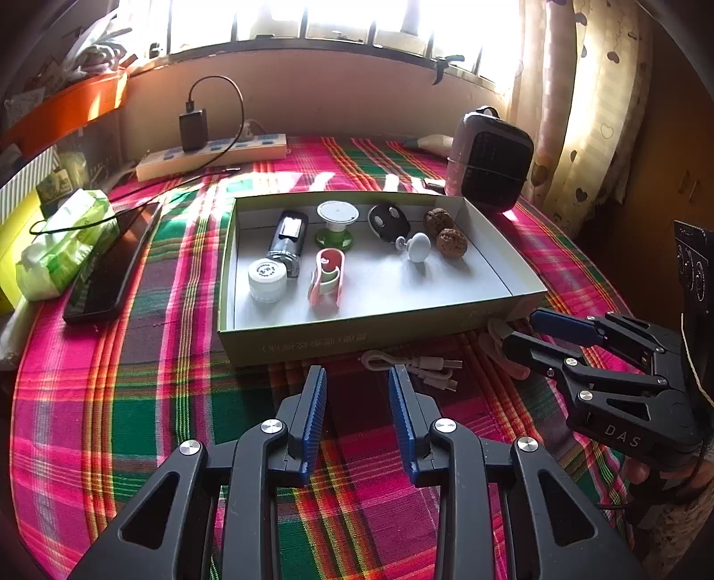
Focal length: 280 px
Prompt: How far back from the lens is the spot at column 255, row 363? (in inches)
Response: 5.9 inches

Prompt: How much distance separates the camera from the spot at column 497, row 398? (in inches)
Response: 6.3 inches

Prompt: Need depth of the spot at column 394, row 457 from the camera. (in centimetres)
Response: 13.0 centimetres

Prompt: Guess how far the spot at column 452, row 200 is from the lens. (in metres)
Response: 0.274 metres

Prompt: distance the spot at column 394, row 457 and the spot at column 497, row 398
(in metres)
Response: 0.083 metres

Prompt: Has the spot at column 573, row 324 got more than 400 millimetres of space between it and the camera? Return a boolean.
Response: false

